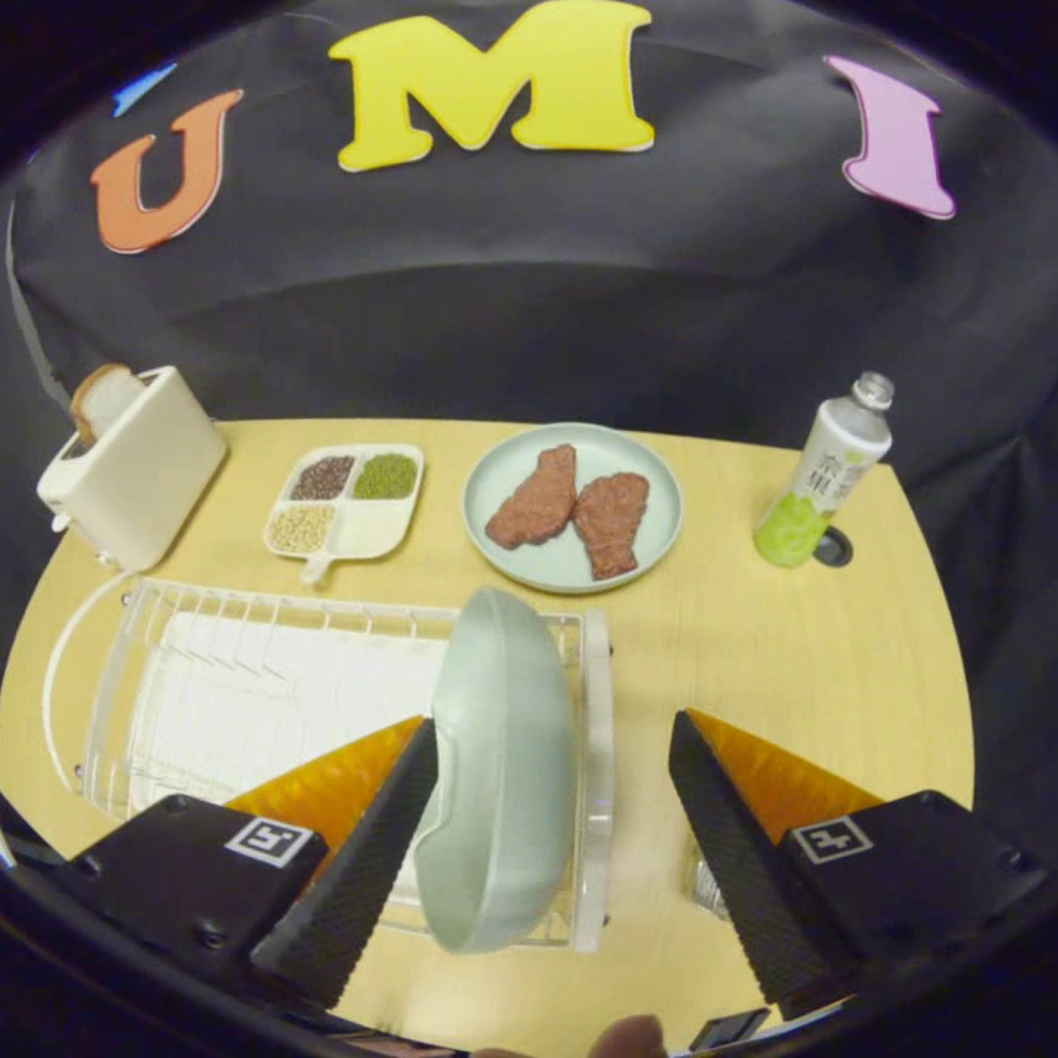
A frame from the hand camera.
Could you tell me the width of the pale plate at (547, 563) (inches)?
8.4 in.
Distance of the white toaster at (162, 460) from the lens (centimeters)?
37.4 cm.
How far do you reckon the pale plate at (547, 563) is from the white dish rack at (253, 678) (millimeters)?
292 mm.
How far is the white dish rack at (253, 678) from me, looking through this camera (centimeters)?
32.7 cm.
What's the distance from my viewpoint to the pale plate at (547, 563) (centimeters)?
42.7 cm.
